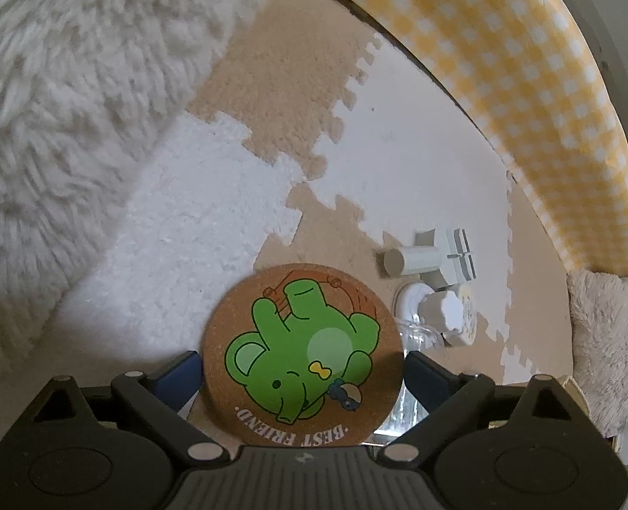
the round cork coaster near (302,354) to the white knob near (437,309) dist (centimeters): 11.1
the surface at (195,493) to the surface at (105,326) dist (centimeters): 11.0
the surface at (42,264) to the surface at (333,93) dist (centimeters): 24.4
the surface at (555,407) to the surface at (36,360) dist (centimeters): 19.5
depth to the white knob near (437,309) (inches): 8.2
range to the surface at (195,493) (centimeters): 4.4
